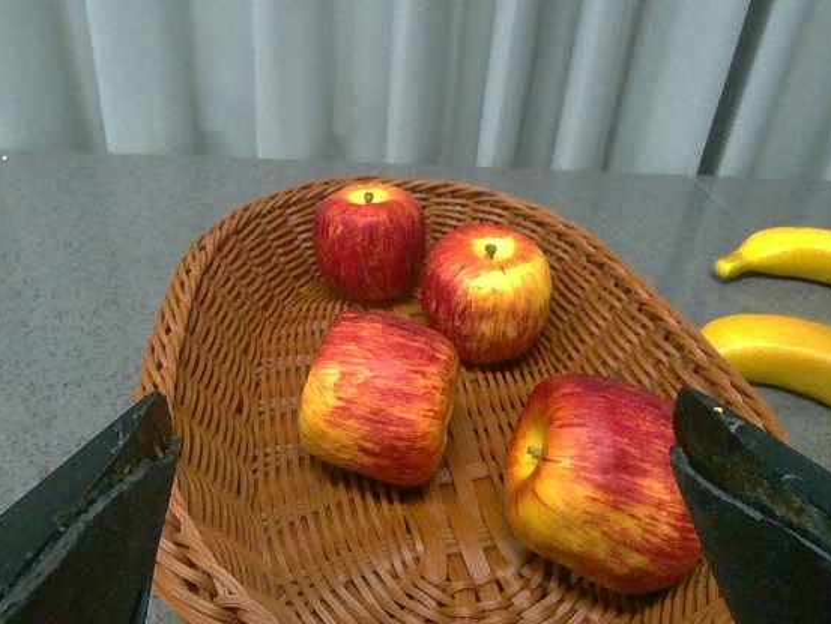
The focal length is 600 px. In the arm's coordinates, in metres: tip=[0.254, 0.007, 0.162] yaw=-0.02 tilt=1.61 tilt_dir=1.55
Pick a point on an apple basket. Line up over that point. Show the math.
Apple basket: at (278, 534)
Where the gripper would land: below the image
Error right in the image ≈ -0.036 m
Error up in the image ≈ 0.081 m
Image right, in the arm's axes = (cos(yaw), sin(yaw)) = (cos(-0.02), sin(-0.02)) = (1.000, -0.020)
Image up, in the arm's axes = (-sin(yaw), cos(yaw)) = (0.020, 1.000)
Move = error right × image right + error up × image up = -0.036 × (1.000, -0.020) + 0.081 × (0.020, 1.000) = (-0.034, 0.082) m
New position = tip + move = (0.254, 0.007) + (-0.034, 0.082) = (0.220, 0.089) m
Distance to move = √((-0.034)² + 0.082²) = 0.089 m
Already lined up (within 0.02 m)? 0.089 ≥ 0.02, so no
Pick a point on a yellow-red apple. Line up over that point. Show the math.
Yellow-red apple: at (486, 281)
Where the gripper would land: below the image
Error right in the image ≈ 0.058 m
Error up in the image ≈ 0.180 m
Image right, in the arm's axes = (cos(yaw), sin(yaw)) = (cos(-0.02), sin(-0.02)) = (1.000, -0.020)
Image up, in the arm's axes = (-sin(yaw), cos(yaw)) = (0.020, 1.000)
Move = error right × image right + error up × image up = 0.058 × (1.000, -0.020) + 0.180 × (0.020, 1.000) = (0.062, 0.179) m
New position = tip + move = (0.254, 0.007) + (0.062, 0.179) = (0.316, 0.186) m
Distance to move = √(0.062² + 0.179²) = 0.189 m
Already lined up (within 0.02 m)? 0.189 ≥ 0.02, so no
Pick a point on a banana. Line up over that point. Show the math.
Banana: at (780, 352)
Where the gripper would land: below the image
Error right in the image ≈ 0.230 m
Error up in the image ≈ 0.189 m
Image right, in the arm's axes = (cos(yaw), sin(yaw)) = (cos(-0.02), sin(-0.02)) = (1.000, -0.020)
Image up, in the arm's axes = (-sin(yaw), cos(yaw)) = (0.020, 1.000)
Move = error right × image right + error up × image up = 0.230 × (1.000, -0.020) + 0.189 × (0.020, 1.000) = (0.234, 0.184) m
New position = tip + move = (0.254, 0.007) + (0.234, 0.184) = (0.488, 0.191) m
Distance to move = √(0.234² + 0.184²) = 0.298 m
Already lined up (within 0.02 m)? 0.298 ≥ 0.02, so no
